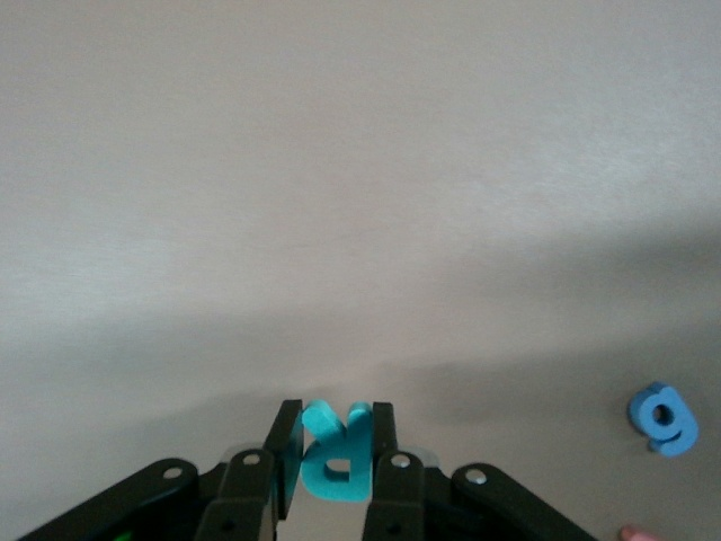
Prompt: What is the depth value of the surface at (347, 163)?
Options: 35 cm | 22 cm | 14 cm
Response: 22 cm

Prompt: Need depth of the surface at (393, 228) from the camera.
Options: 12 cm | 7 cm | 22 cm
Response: 22 cm

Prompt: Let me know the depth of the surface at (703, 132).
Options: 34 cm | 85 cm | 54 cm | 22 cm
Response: 22 cm

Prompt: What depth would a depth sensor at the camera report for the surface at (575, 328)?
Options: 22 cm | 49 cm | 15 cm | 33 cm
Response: 22 cm

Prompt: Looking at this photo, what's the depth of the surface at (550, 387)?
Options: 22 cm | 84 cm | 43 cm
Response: 22 cm

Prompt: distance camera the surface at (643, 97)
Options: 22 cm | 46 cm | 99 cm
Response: 22 cm

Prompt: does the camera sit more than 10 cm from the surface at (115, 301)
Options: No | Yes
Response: Yes

